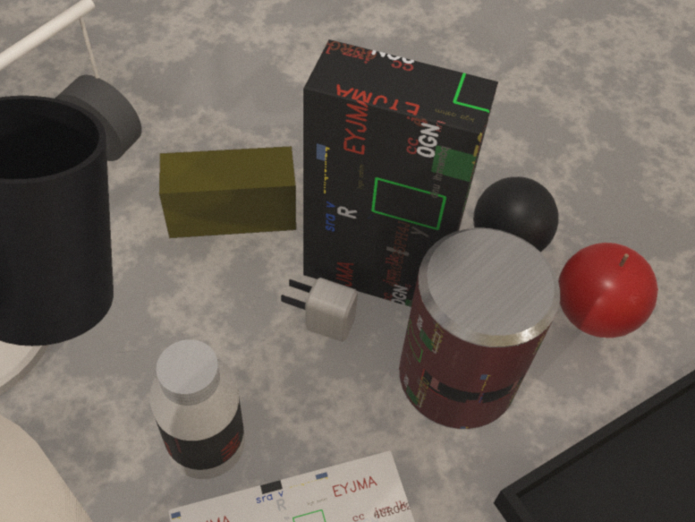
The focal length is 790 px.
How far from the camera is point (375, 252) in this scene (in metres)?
0.492

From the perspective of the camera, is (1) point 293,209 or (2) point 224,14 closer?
(1) point 293,209

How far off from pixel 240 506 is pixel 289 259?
17.9 centimetres

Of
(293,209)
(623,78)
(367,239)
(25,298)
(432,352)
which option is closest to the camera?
(25,298)

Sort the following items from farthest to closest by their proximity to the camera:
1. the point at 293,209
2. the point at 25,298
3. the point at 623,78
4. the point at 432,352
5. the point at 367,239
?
1. the point at 623,78
2. the point at 293,209
3. the point at 367,239
4. the point at 432,352
5. the point at 25,298

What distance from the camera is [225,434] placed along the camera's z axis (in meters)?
0.421

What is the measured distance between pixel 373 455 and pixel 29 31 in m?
0.468

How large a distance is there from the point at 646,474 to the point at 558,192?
0.219 m

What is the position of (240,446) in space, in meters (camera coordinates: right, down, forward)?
(-0.061, 0.106, 0.454)

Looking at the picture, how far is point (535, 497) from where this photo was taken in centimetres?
45.5

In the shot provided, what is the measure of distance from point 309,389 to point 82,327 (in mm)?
153

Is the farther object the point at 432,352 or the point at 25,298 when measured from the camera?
the point at 432,352

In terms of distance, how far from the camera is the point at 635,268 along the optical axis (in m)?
0.487

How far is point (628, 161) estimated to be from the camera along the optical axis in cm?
61.5

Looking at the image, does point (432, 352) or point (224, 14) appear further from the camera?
point (224, 14)

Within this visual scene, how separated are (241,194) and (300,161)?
0.089m

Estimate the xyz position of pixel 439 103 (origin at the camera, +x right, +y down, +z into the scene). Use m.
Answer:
(0.046, -0.079, 0.399)

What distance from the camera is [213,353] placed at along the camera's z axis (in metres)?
0.396

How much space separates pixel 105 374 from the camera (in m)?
0.491

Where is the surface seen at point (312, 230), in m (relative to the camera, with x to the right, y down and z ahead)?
(-0.022, -0.019, 0.495)

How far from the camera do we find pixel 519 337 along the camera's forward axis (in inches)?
15.51

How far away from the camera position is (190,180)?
52.1cm

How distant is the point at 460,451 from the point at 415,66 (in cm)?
22.5
